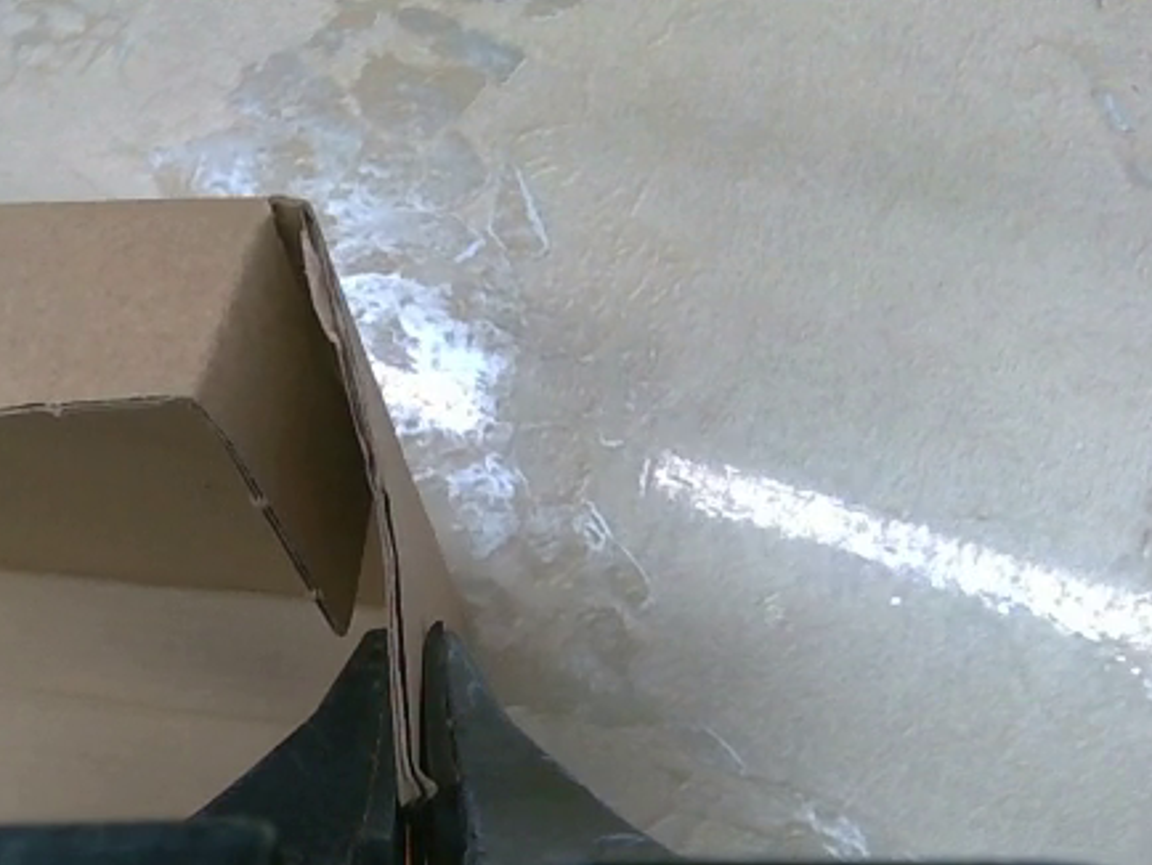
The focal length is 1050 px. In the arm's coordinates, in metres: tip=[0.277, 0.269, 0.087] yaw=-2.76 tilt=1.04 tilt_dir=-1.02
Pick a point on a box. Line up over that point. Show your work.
Box: pixel (11, 513)
Where the gripper would land: (514, 661)
Error right in the image ≈ -0.081 m
Error up in the image ≈ 0.026 m
Image right, in the arm's axes = (cos(yaw), sin(yaw)) = (cos(-2.76), sin(-2.76)) = (-0.928, -0.372)
Image up, in the arm's axes = (-sin(yaw), cos(yaw)) = (0.372, -0.928)
Move = error right × image right + error up × image up = -0.081 × (-0.928, -0.372) + 0.026 × (0.372, -0.928) = (0.085, 0.006) m
Goal = tip + move = (0.277, 0.269) + (0.085, 0.006) = (0.362, 0.275) m
Length of the move = √(0.085² + 0.006²) = 0.085 m
Lined up before moving (within 0.02 m)? 0.085 ≥ 0.02, so no
